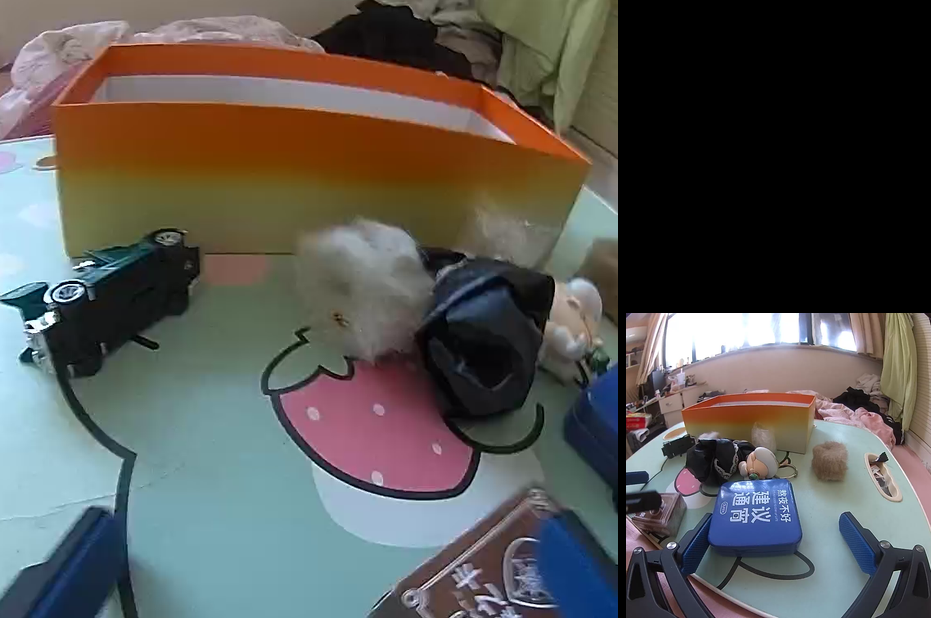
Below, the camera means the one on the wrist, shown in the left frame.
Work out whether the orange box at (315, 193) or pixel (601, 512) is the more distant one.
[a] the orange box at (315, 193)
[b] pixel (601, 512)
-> a
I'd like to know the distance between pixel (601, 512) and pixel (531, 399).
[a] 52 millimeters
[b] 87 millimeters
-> a
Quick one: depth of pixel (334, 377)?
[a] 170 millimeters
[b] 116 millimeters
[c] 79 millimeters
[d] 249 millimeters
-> a
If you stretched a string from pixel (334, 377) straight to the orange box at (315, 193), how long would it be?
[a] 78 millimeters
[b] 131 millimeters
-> a
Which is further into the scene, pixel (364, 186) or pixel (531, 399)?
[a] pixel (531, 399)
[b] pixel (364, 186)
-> b
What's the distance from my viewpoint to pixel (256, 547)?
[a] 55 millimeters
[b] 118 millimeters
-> b
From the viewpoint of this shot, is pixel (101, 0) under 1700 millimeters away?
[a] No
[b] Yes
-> b
